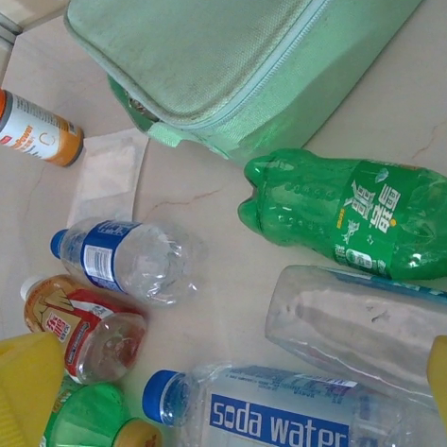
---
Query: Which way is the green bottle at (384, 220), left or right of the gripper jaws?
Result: right
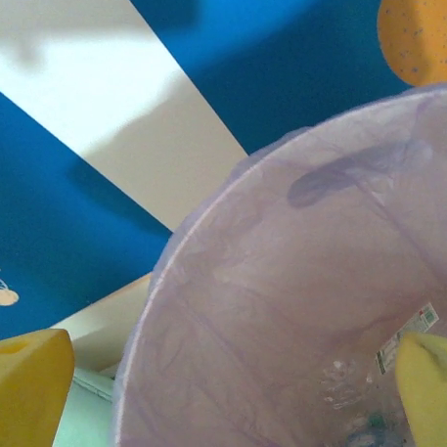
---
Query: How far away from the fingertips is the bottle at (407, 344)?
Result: 0.041m
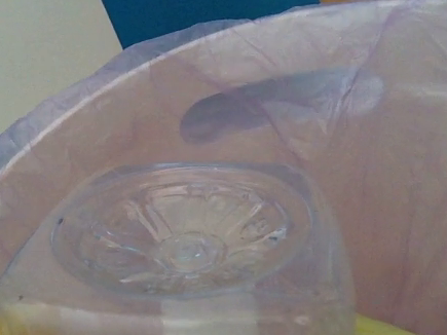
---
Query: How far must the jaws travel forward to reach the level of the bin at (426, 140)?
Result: 0.100m
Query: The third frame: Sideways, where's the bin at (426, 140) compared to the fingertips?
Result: right: 0.108m
